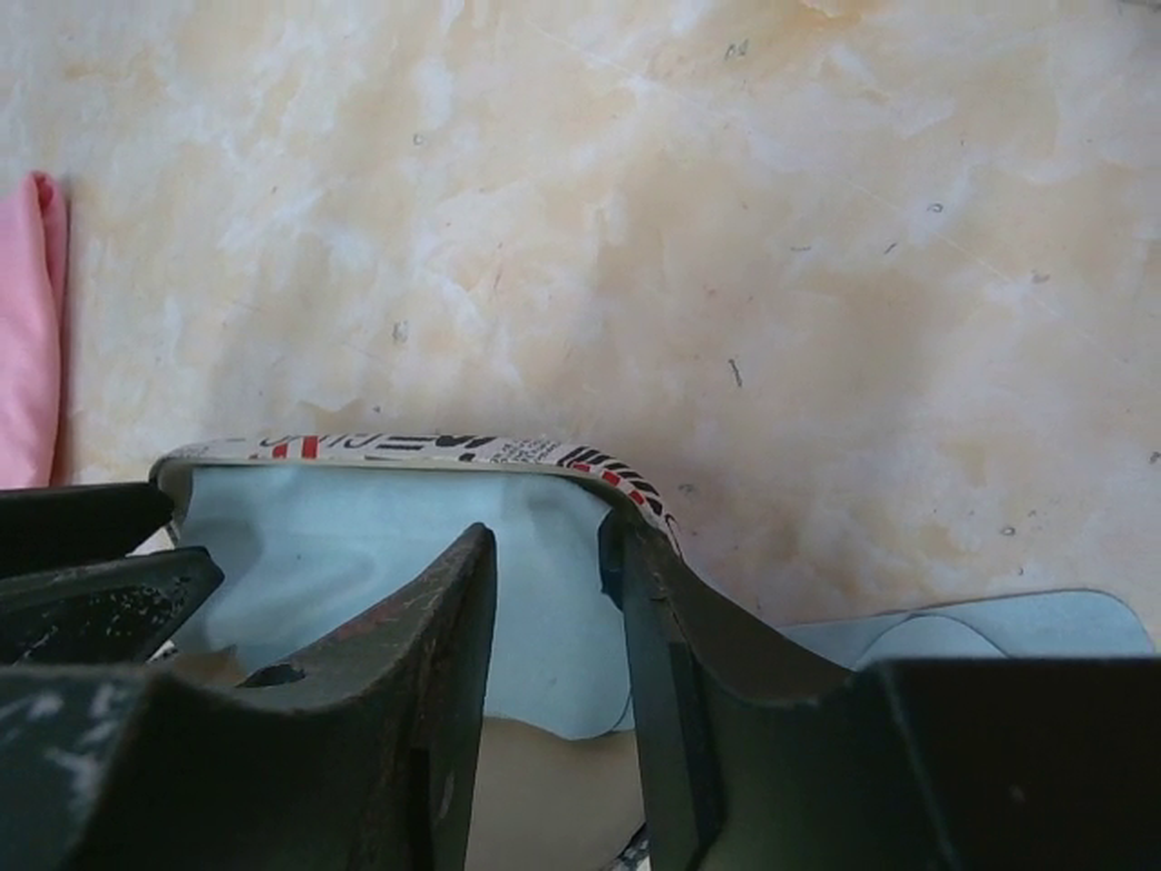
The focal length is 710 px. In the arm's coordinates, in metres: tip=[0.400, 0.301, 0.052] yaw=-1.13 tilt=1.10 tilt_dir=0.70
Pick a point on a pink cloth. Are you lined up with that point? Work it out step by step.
Pink cloth: at (33, 216)
Going straight down, the gripper lands at: (590, 539)
Error right in the picture: about -0.252 m
Error up in the picture: about 0.133 m
Picture right, in the arm's axes = (cos(yaw), sin(yaw)) = (cos(-1.13), sin(-1.13)) = (0.427, -0.904)
Picture up, in the arm's axes = (-sin(yaw), cos(yaw)) = (0.904, 0.427)
Move = error right * picture right + error up * picture up = -0.252 * (0.427, -0.904) + 0.133 * (0.904, 0.427) = (0.013, 0.285) m
New position = tip + move = (0.400, 0.301) + (0.013, 0.285) = (0.413, 0.586) m
Distance to move = sqrt(0.013^2 + 0.285^2) = 0.285 m
Lined up (within 0.02 m)? 0.285 >= 0.02, so no
